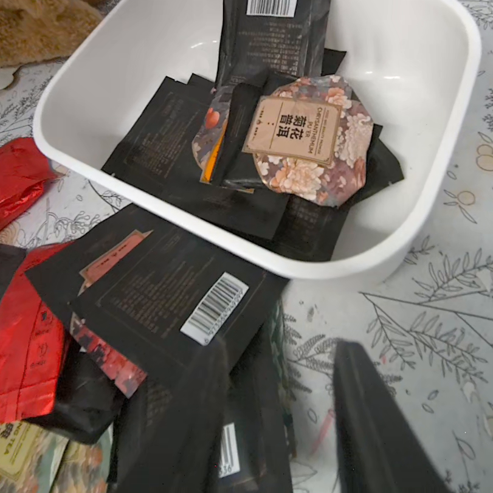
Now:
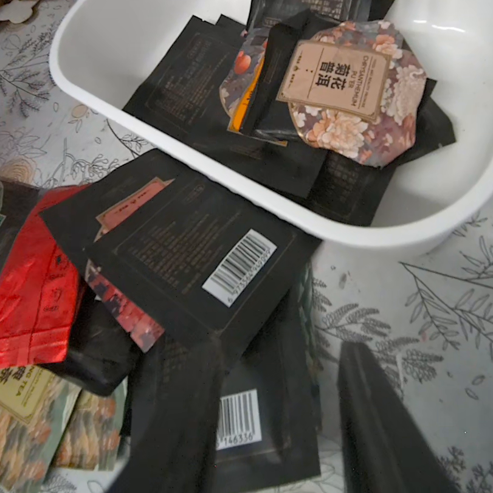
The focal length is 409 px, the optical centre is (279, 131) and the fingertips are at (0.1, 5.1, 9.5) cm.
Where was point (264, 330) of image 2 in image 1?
[239, 366]
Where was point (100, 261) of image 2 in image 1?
[84, 314]
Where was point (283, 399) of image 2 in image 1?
[258, 429]
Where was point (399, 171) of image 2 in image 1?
[354, 209]
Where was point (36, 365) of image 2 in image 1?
[24, 421]
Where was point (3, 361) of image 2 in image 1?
out of view
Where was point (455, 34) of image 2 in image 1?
[399, 82]
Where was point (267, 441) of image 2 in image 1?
[245, 471]
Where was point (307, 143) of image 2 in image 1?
[271, 189]
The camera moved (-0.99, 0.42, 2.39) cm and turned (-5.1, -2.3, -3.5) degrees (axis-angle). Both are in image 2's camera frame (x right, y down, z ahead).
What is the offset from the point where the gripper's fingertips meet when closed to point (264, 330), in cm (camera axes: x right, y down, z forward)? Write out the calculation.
Same point in image 1: (239, 366)
Lens distortion: small, but non-square pixels can throw off triangulation
Estimated depth ≈ 17.5 cm
Right of the camera ≈ -0.6 cm
Down from the camera ≈ 7.9 cm
Offset = (right, down, depth) - fingertips = (-0.6, 7.9, 17.5) - (0.1, 5.1, 9.5) = (-0.7, 2.8, 8.0) cm
Between the fingers? no
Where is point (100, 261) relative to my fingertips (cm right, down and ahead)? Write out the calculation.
Same point in image 1: (84, 314)
Lens distortion: small
Corrected for the turn = (84, 314) rotated by (5.1, 2.3, 3.5) degrees = (101, 258)
Disparity in y = 258 - 261 = -3 px, too small to triangulate
Estimated depth ≈ 19.0 cm
Right of the camera ≈ -8.3 cm
Down from the camera ≈ 5.6 cm
Offset = (right, down, depth) - fingertips = (-8.3, 5.6, 19.0) - (0.1, 5.1, 9.5) = (-8.4, 0.5, 9.5) cm
Between the fingers? no
